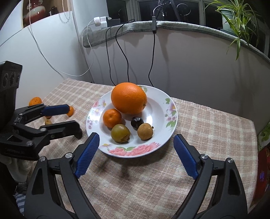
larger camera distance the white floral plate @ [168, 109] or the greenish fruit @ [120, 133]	white floral plate
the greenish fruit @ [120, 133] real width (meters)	0.033
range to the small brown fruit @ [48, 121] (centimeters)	22.3
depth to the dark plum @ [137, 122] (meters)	0.187
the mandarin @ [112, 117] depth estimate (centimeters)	18.8
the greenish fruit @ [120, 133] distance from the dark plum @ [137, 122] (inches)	1.5
